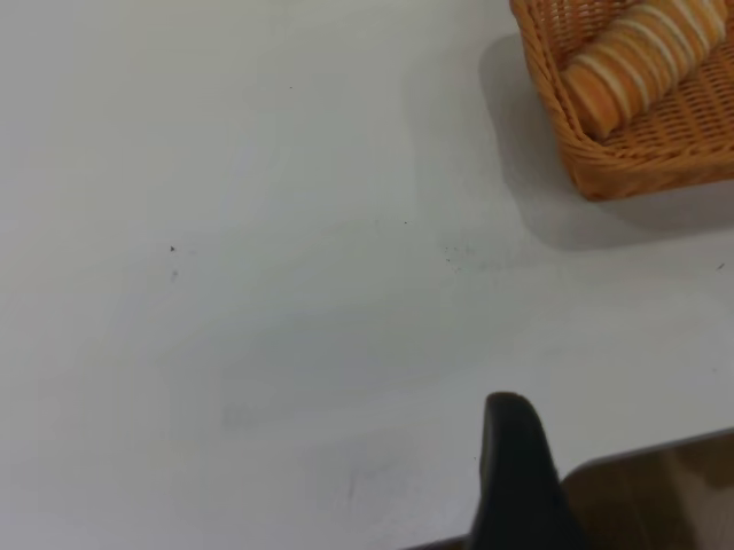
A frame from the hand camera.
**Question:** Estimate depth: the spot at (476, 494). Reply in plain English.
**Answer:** I'd estimate 0.092 m.

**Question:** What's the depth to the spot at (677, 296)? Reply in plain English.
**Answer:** 0.422 m, roughly.

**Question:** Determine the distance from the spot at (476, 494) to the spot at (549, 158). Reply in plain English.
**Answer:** About 0.418 m apart.

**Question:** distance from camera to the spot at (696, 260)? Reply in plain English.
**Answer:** Somewhere near 0.433 m.

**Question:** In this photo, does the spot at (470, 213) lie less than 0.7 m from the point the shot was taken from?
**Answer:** yes

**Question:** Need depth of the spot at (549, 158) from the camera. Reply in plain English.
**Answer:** 0.480 m or so.

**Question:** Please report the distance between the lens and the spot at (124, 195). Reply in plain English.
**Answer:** It's roughly 0.491 m from the lens.

